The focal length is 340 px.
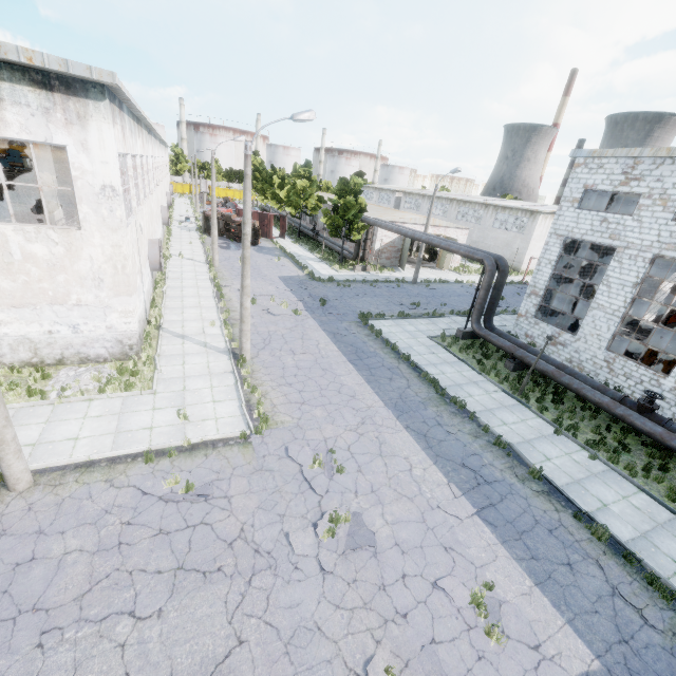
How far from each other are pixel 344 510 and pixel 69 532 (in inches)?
258

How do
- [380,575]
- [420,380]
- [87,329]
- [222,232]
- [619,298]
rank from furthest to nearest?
[222,232] → [619,298] → [420,380] → [87,329] → [380,575]

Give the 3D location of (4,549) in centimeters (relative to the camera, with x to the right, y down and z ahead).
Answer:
(-722, 459, 732)

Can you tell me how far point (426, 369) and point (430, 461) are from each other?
6530 millimetres

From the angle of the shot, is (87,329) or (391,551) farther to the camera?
(87,329)

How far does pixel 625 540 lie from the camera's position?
31.2 feet

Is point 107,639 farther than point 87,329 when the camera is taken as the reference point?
No

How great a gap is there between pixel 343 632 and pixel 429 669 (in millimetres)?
1697

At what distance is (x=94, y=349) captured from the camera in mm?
13805

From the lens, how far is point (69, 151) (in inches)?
431

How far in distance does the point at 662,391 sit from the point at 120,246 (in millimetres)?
24434

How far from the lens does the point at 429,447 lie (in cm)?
1204

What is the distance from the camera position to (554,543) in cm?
920

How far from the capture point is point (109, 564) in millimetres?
7320

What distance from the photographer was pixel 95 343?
13.7 m

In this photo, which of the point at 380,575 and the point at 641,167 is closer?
the point at 380,575

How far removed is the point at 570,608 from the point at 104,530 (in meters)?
11.0

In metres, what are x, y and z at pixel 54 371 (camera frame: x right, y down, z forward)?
(-11.08, 1.30, 13.21)

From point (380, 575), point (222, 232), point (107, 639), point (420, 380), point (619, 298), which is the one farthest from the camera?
point (222, 232)

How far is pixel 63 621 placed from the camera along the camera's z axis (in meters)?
6.35

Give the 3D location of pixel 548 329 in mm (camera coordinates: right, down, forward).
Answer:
(13024, -555, 20891)

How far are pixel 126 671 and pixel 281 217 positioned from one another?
4521cm

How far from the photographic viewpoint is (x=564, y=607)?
773 cm
